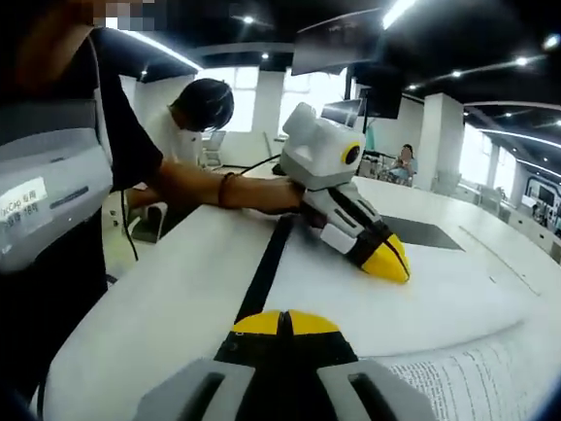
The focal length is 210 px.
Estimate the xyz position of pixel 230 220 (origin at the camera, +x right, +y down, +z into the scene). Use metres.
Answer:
(-0.067, 0.013, 0.272)

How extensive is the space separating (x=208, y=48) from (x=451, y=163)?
18.318 feet

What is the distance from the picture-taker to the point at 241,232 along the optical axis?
0.243 m

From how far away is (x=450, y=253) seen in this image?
232 mm

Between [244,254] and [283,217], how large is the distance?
110 mm

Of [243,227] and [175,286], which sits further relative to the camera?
[243,227]

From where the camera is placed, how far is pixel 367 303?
0.465 feet

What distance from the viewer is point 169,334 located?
0.324 feet

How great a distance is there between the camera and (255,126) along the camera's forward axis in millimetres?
4408

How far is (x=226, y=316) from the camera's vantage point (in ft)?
0.408

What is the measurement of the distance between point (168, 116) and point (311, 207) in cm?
86.4

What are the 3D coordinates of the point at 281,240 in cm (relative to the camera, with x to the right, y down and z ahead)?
(0.2, 3.4, 23.2)

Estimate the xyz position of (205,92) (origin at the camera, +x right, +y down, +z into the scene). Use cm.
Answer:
(-30.1, -46.9, 68.4)

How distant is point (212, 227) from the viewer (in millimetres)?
248

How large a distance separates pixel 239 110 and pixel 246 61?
1241 millimetres

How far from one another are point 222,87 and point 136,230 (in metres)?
0.800

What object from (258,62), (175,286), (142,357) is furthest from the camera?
(258,62)

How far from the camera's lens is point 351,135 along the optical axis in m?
0.174

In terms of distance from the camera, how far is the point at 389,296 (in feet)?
0.494

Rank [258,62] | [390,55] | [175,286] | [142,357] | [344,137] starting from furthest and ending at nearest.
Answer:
[258,62] → [390,55] → [344,137] → [175,286] → [142,357]

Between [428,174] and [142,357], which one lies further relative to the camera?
[428,174]

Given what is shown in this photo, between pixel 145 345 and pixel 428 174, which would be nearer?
pixel 145 345

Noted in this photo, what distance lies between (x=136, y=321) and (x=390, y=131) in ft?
16.658
